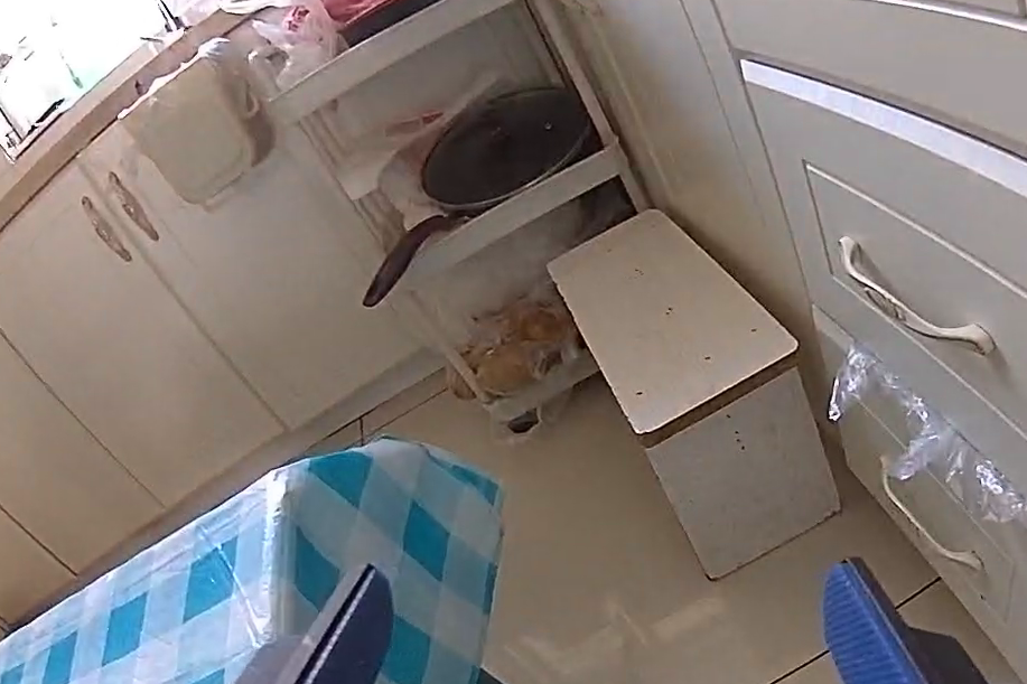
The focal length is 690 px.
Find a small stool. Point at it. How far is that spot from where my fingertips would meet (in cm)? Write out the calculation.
Where the fingertips would meet: at (615, 586), depth ≈ 12.9 cm
Small stool: at (698, 367), depth ≈ 62.4 cm
Forward = object depth - fingertip depth = 62.4 - 12.9 = 49.5 cm
Right of the fingertips ≈ 7.9 cm
Down from the fingertips ≈ -6.3 cm
Straight-line distance = √(forward² + right² + down²) = √(49.5² + 7.9² + (-6.3)²) = 50.5 cm
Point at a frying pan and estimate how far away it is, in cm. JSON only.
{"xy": [517, 140], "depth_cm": 90.4}
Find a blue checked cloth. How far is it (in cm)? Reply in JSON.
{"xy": [169, 625], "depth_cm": 39.0}
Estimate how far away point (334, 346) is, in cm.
114.6
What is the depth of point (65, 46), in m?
1.083
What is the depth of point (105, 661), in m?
0.392
